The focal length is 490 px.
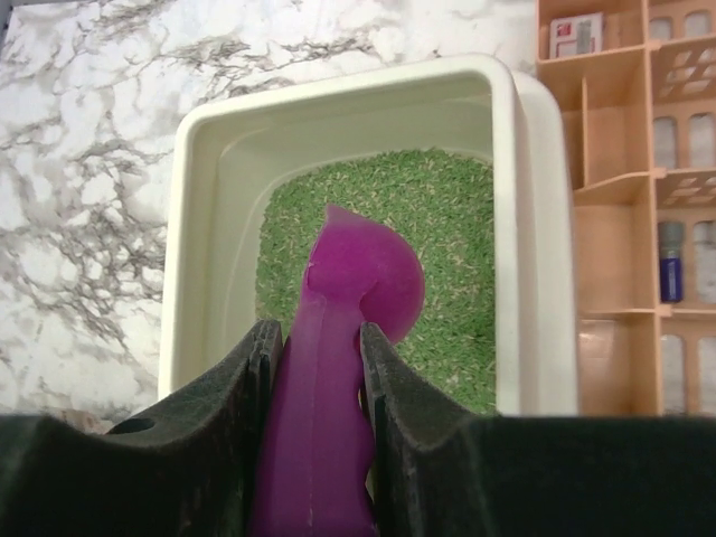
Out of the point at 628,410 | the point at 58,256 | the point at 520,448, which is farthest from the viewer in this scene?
the point at 58,256

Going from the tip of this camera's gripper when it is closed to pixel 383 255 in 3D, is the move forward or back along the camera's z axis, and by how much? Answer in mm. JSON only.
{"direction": "forward", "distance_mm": 34}

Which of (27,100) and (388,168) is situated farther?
(27,100)

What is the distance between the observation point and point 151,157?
21.45 inches

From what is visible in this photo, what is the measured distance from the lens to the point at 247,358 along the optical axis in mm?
108

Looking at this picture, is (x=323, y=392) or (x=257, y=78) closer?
(x=323, y=392)

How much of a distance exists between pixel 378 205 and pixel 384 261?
0.814 feet

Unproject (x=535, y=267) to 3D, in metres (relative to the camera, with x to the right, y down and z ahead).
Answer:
(0.108, 0.000, 0.301)

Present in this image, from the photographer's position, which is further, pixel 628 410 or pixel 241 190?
pixel 241 190

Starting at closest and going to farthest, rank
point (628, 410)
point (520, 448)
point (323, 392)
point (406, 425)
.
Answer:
point (520, 448), point (406, 425), point (323, 392), point (628, 410)

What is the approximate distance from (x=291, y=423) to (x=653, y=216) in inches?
10.48

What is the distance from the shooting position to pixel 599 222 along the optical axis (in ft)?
1.156

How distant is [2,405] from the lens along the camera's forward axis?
0.573 meters

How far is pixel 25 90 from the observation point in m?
0.645

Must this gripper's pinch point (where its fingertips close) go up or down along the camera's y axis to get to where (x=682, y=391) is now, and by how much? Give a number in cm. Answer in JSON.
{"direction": "down", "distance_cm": 6.5}

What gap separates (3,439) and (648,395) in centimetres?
33.5

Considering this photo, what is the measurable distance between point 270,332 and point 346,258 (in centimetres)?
5.6

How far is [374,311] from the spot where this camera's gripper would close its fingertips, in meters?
0.033

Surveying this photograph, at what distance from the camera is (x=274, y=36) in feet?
1.674

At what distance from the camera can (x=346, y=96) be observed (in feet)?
1.057

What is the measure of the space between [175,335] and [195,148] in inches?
5.44

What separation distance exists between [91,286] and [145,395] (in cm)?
15.1

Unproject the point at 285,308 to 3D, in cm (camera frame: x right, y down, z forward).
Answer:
(-6.6, 3.6, 44.2)

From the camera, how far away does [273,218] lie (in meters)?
0.461

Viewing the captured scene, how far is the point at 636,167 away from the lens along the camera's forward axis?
1.078 feet

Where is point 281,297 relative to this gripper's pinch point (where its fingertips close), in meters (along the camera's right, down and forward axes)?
(-0.060, 0.006, 0.297)

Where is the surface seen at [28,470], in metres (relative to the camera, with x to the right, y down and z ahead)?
(-0.023, 0.014, 0.032)
